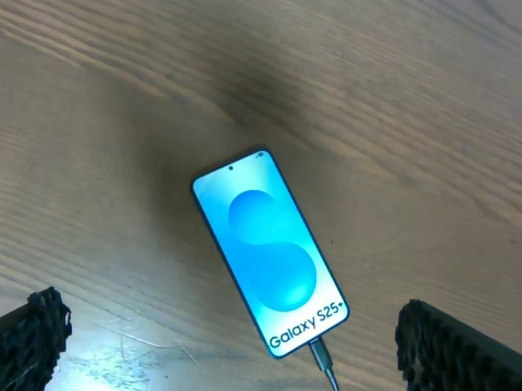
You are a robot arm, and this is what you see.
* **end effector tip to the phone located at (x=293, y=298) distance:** 8 inches.
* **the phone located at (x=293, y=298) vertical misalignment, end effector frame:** Down 5 inches.
